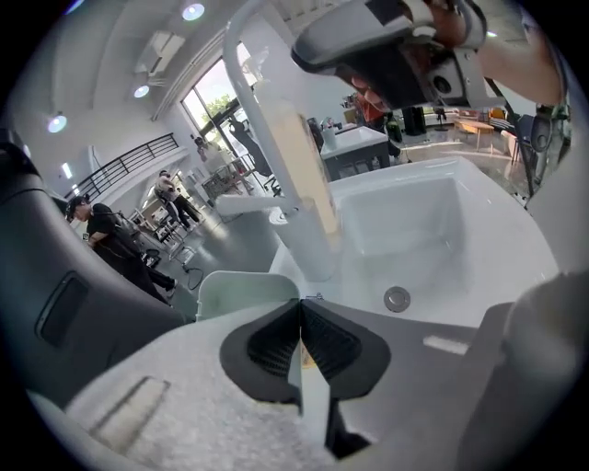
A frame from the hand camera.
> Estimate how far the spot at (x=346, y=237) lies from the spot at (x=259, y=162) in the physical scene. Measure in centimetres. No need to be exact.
186 centimeters
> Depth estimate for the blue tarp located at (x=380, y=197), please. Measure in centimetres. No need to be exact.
I can't answer that: there isn't a blue tarp in the photo.
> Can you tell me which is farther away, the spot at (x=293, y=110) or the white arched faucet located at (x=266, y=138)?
That would be the spot at (x=293, y=110).
